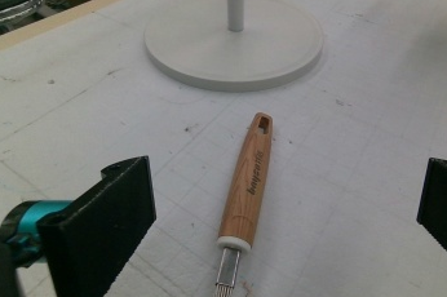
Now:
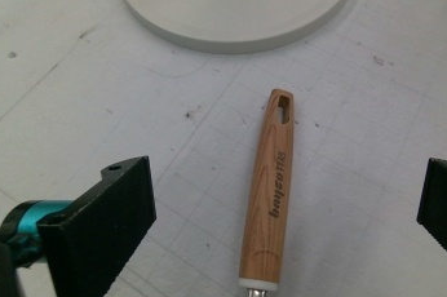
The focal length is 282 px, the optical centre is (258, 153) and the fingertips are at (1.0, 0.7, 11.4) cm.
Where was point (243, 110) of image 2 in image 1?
[232, 129]
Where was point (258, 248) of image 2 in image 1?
[236, 214]
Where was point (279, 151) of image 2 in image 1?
[258, 151]
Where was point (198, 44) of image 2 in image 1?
[200, 81]
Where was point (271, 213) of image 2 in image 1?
[249, 191]
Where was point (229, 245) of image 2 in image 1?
[211, 226]
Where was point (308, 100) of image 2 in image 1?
[284, 125]
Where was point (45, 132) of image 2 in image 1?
[66, 134]
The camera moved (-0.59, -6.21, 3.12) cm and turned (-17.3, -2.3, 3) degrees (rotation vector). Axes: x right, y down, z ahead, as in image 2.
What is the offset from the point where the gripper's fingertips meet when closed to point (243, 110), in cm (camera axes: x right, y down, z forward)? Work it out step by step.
Same point in image 1: (232, 129)
Lens distortion: small
Without the rotation = (232, 129) rotated by (17.3, 2.3, -3) degrees = (238, 40)
Parallax in y = 40 − 110 = -70 px
Pixels from centre = 40 − 153 = -113 px
Depth = (focal length × move down − pixels from centre × move ahead) ÷ parallax = (282 × (-6.21) − (-113) × 3.12) ÷ (-70) = (-1751.22 − (-352.56)) ÷ (-70) = -1398.66 ÷ (-70) = 20.0 cm
Right of the camera = (x − centre x) × depth ÷ focal length = (243 − 258) × 20.0 ÷ 282 = -1.1 cm
Down from the camera = (y − centre y) × depth ÷ focal length = (110 − 153) × 20.0 ÷ 282 = -3.0 cm
From the fingertips = (right, down, depth) − fingertips = (-1.1, -3.0, 20.0) − (1.0, 0.7, 11.4) = (-2.1, -3.7, 8.6) cm
Between the fingers? no
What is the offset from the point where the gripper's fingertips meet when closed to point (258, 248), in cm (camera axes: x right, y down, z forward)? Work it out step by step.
Same point in image 1: (236, 214)
Lens distortion: small
Without the rotation = (236, 214) rotated by (17.3, 2.3, -3) degrees = (249, 129)
Parallax in y = 129 − 248 = -119 px
Pixels from centre = 129 − 153 = -24 px
Depth = (focal length × move down − pixels from centre × move ahead) ÷ parallax = (282 × (-6.21) − (-24) × 3.12) ÷ (-119) = (-1751.22 − (-74.88)) ÷ (-119) = -1676.34 ÷ (-119) = 14.1 cm
Right of the camera = (x − centre x) × depth ÷ focal length = (258 − 258) × 14.1 ÷ 282 = 0.0 cm
Down from the camera = (y − centre y) × depth ÷ focal length = (248 − 153) × 14.1 ÷ 282 = 4.8 cm
From the fingertips = (right, down, depth) − fingertips = (0.0, 4.8, 14.1) − (1.0, 0.7, 11.4) = (-1.0, 4.1, 2.7) cm
Between the fingers? no
